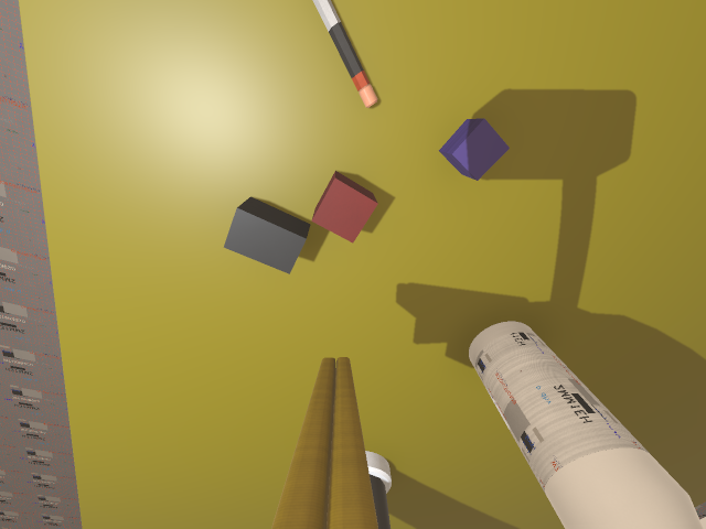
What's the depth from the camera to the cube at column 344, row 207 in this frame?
It's 6.5 inches away.
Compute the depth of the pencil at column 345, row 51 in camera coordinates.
The camera is 5.8 inches from the pencil at column 345, row 51.
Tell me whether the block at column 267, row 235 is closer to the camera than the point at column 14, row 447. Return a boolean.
true
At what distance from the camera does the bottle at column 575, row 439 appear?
6.3 inches from the camera.
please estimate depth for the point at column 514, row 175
That's 7.5 inches.
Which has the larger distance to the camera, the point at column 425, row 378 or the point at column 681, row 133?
The point at column 425, row 378.
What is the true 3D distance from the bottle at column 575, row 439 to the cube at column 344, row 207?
About 7.6 inches, straight-line.
